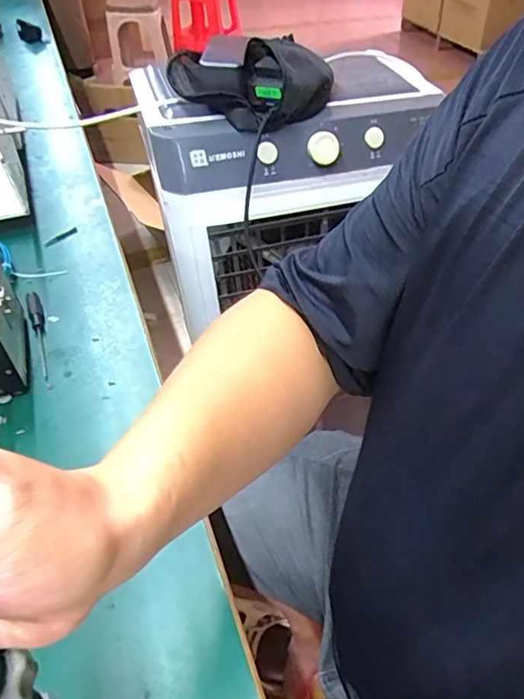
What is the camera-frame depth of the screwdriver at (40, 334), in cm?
54.9
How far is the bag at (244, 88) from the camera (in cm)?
65.2
